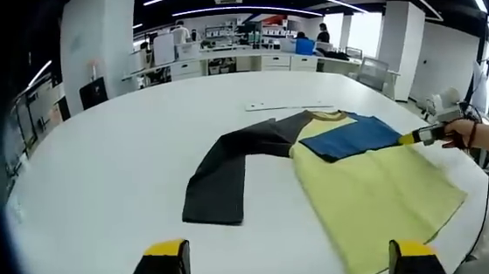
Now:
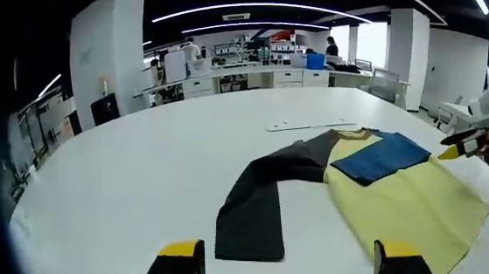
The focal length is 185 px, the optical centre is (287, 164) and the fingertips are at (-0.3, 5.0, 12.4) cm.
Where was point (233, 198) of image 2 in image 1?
[203, 168]
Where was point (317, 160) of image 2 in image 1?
[285, 137]
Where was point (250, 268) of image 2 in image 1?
[213, 231]
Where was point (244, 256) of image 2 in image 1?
[207, 220]
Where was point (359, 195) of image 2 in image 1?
[323, 171]
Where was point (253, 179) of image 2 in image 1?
[222, 151]
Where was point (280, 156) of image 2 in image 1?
[249, 132]
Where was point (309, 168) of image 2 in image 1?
[276, 144]
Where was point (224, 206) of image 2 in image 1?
[194, 175]
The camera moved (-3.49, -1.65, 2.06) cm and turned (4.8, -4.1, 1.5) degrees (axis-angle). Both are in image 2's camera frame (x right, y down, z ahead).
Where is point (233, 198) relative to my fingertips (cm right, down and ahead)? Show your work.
In image 1: (203, 168)
Lens distortion: too large to triangulate
Depth by eye ≈ 27.7 cm
Right of the camera ≈ -8.4 cm
Down from the camera ≈ 5.3 cm
Offset = (right, down, depth) - fingertips = (-8.4, 5.3, 27.7) - (-0.3, 5.0, 12.4) = (-8.1, 0.3, 15.3) cm
Would the fingertips close on that exact spot? no
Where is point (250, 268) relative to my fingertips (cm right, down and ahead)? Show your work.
In image 1: (213, 231)
Lens distortion: too large to triangulate
Depth by eye ≈ 18.8 cm
Right of the camera ≈ -4.3 cm
Down from the camera ≈ 12.1 cm
Offset = (right, down, depth) - fingertips = (-4.3, 12.1, 18.8) - (-0.3, 5.0, 12.4) = (-4.0, 7.1, 6.4) cm
Would the fingertips close on that exact spot? no
